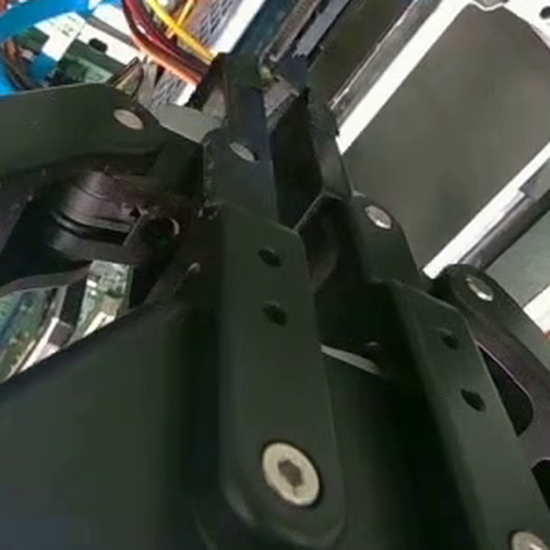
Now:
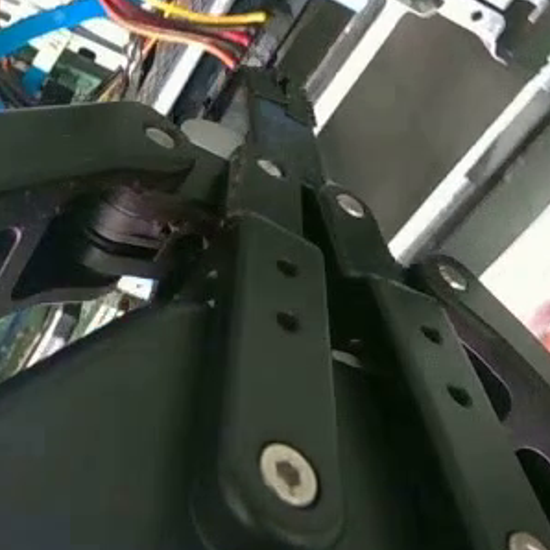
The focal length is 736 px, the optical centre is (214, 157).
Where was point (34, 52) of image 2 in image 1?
[43, 40]
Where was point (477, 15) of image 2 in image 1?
[546, 12]
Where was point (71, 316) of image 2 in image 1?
[67, 323]
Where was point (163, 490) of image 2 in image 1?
on the gripper
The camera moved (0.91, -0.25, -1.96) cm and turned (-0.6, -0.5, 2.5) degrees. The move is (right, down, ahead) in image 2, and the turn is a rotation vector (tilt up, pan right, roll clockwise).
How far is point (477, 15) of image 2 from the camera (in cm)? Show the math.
Match in image 1: (546, 12)
Lens distortion: small
Without the rotation = (546, 12) rotated by (0.6, 0.5, -2.5) degrees = (548, -11)
Shift in x = 548 − 477 = 71 px
Pixels from centre = 548 − 214 = 334 px
Depth = (focal length × move right − pixels from centre × move ahead) ÷ shift = (736 × 0.91 − 334 × (-1.96)) ÷ 71 = (669.76 − (-654.64)) ÷ 71 = 1324.4 ÷ 71 = 18.7 cm
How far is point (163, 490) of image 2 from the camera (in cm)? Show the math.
Match in image 1: it moves with the camera, so can't triangulate
Estimated depth ≈ 6.4 cm
